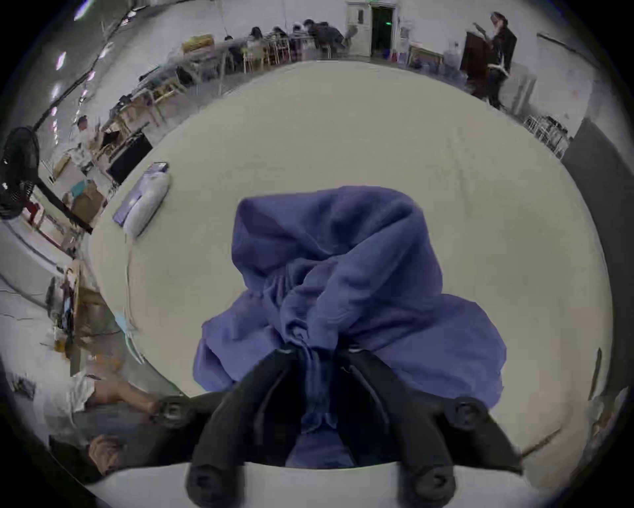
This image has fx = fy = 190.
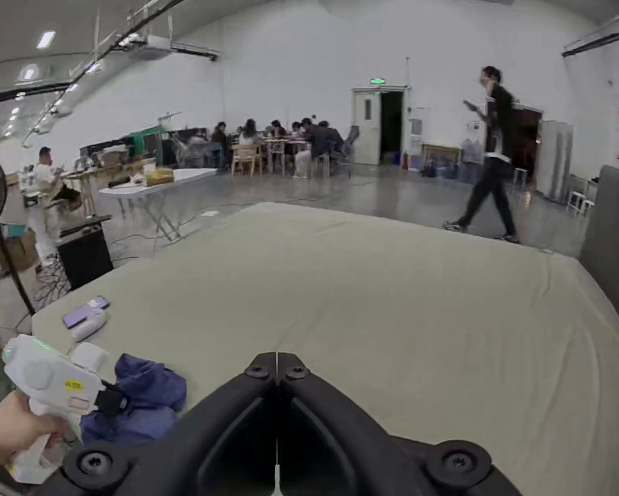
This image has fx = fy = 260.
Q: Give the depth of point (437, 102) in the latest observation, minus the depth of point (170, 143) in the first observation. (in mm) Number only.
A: 5108
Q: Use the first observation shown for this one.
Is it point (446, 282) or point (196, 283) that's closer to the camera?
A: point (446, 282)
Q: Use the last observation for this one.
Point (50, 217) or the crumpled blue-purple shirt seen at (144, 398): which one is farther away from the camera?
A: point (50, 217)
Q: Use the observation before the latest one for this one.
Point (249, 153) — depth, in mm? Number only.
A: 274
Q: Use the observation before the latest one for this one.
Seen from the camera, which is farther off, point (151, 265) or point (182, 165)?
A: point (182, 165)
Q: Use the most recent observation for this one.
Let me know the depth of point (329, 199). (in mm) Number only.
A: 3786
